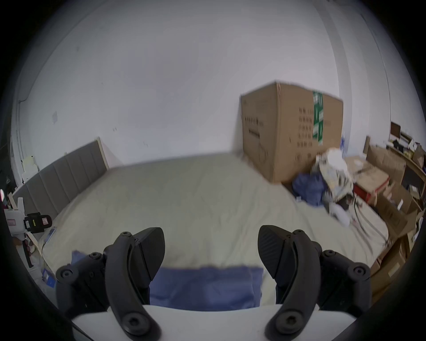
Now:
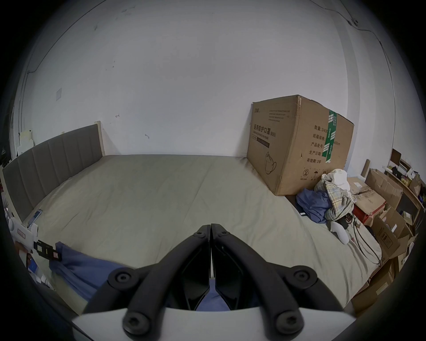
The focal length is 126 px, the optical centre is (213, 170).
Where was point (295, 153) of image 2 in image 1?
[284, 140]
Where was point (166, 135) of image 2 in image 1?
[163, 141]
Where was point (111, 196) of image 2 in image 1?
[118, 204]
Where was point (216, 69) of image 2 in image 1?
[199, 69]
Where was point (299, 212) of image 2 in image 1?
[295, 198]
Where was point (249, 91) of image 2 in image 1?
[235, 85]
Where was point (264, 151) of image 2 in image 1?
[256, 142]
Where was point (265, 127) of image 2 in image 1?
[253, 117]
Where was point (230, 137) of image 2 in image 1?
[224, 133]
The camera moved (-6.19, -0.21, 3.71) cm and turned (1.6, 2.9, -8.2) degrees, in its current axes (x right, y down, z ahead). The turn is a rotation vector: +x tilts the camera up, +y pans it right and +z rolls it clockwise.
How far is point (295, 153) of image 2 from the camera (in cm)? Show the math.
Match in image 1: (284, 140)
Lens distortion: too large to triangulate
Estimated depth ≈ 49.8 cm
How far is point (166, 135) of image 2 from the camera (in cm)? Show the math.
Match in image 1: (163, 141)
Lens distortion: small
With the camera's turn undone = (163, 141) rotated by (-1.6, -2.9, 8.2) degrees = (160, 137)
Parallax in x = 160 - 166 = -6 px, too small to triangulate
Estimated depth ≈ 104.1 cm
